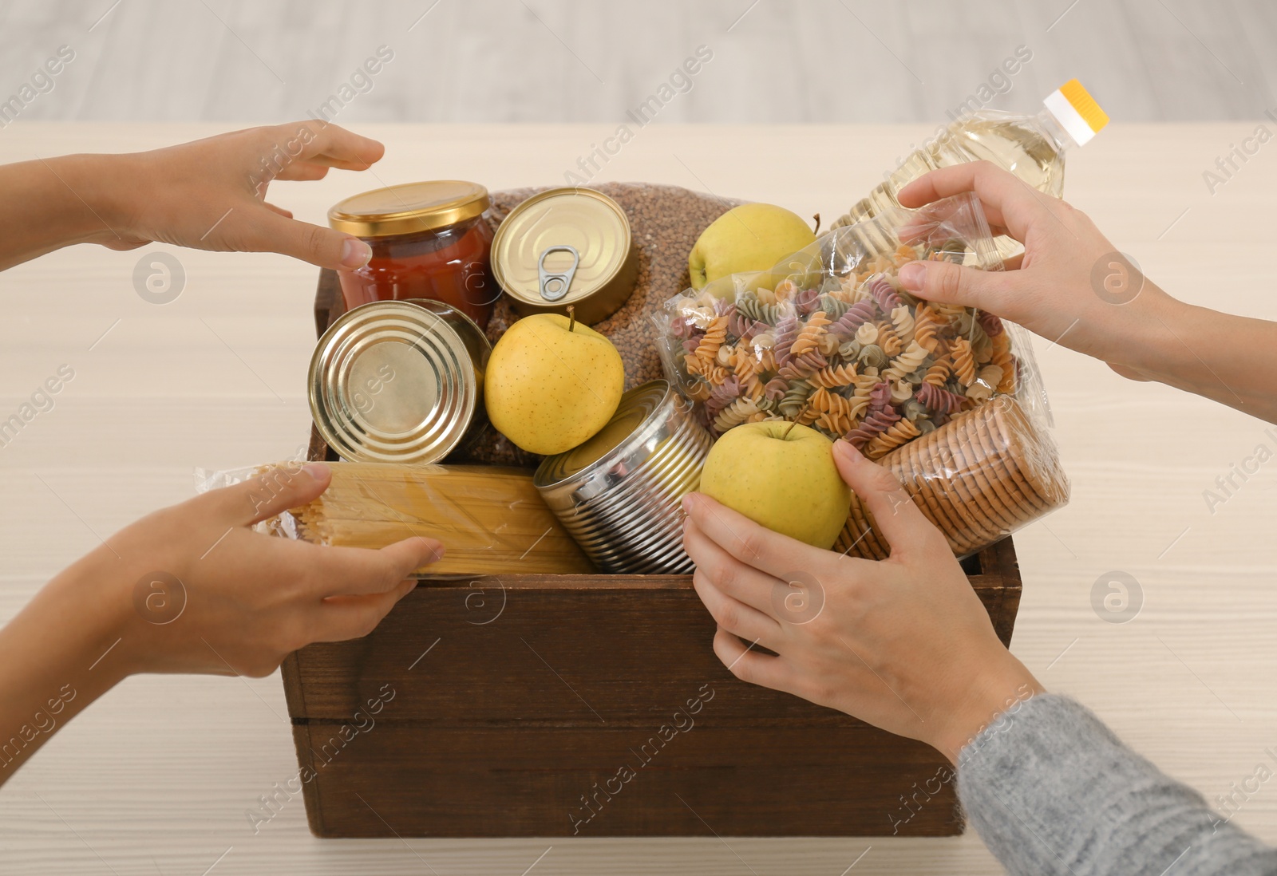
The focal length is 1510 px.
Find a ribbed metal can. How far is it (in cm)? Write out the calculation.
Pixel: (630, 483)
Opposite edges: (599, 567), (668, 383)
Span in the image = sqrt((668 - 599)^2 + (567 - 383)^2) = 197 px
Real span ≈ 10.7 cm
Depth = focal length * real span / span in the image = 1510 * 10.7 / 197 = 82.0 cm
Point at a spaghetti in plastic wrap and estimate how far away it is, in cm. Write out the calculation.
Pixel: (431, 508)
Opposite edges: (197, 482), (584, 554)
Span in the image = sqrt((584 - 197)^2 + (554 - 482)^2) = 394 px
Real span ≈ 21.3 cm
Depth = focal length * real span / span in the image = 1510 * 21.3 / 394 = 81.6 cm
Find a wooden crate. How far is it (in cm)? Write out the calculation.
Pixel: (591, 722)
Opposite edges: (289, 691), (942, 757)
Span in the image = sqrt((942 - 289)^2 + (757 - 691)^2) = 656 px
Real span ≈ 36.1 cm
Depth = focal length * real span / span in the image = 1510 * 36.1 / 656 = 83.1 cm
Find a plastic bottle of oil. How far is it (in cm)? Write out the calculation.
Pixel: (1000, 148)
Opposite edges: (834, 222), (1102, 112)
Span in the image = sqrt((1102 - 834)^2 + (222 - 112)^2) = 290 px
Real span ≈ 17.2 cm
Depth = focal length * real span / span in the image = 1510 * 17.2 / 290 = 89.6 cm
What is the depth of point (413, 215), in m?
0.861
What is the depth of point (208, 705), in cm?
91.6
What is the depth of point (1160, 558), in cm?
100.5
